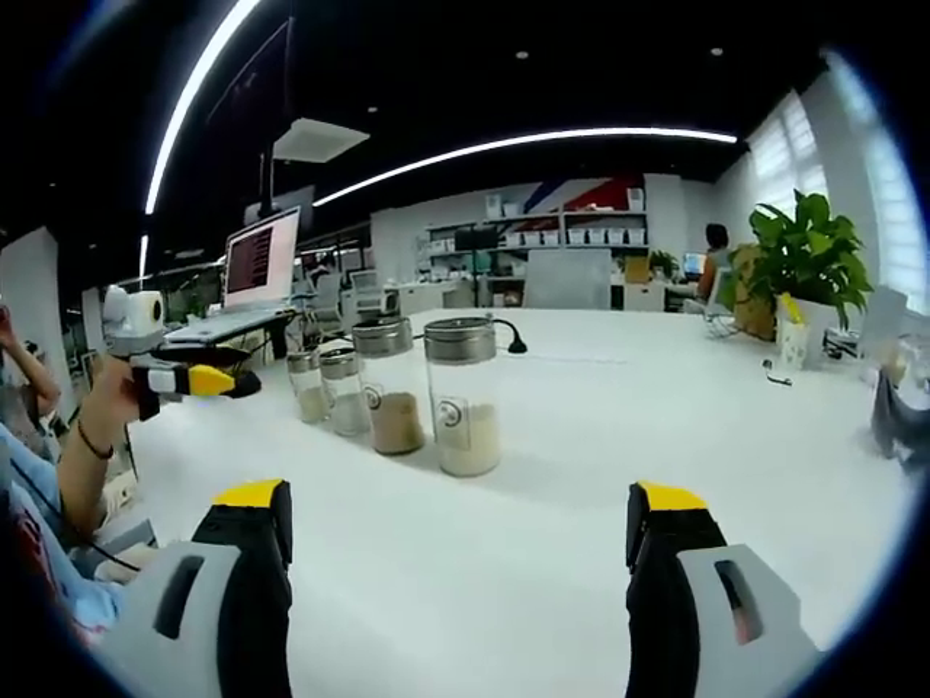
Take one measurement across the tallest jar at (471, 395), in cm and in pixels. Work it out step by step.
Real size: about 5.0 cm
Edges: (430, 400), (495, 393)
Size in pixels = sqrt((495 - 430)^2 + (400 - 393)^2) = 65 px
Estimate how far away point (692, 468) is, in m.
0.193
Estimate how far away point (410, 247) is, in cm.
551.7
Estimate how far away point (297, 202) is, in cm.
161.9
